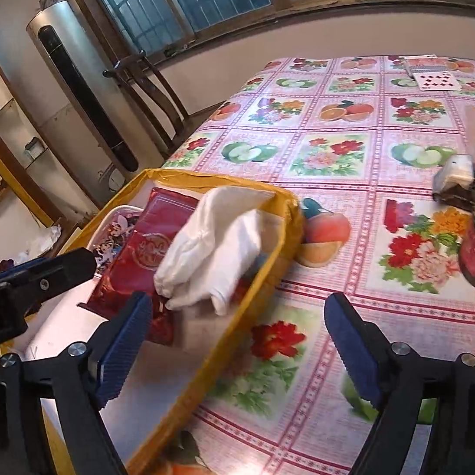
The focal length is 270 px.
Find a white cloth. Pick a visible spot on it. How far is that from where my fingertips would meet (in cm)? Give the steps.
Where the fingertips would meet: at (238, 296), depth ≈ 12.9 cm
White cloth: at (221, 204), depth ≈ 20.6 cm
Forward = object depth - fingertip depth = 20.6 - 12.9 = 7.7 cm
Right of the fingertips ≈ -1.3 cm
Down from the fingertips ≈ -5.0 cm
Total distance = √(forward² + right² + down²) = √(7.7² + (-1.3)² + (-5.0)²) = 9.3 cm
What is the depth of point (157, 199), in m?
0.28
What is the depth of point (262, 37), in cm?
115.5
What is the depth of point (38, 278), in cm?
9.9
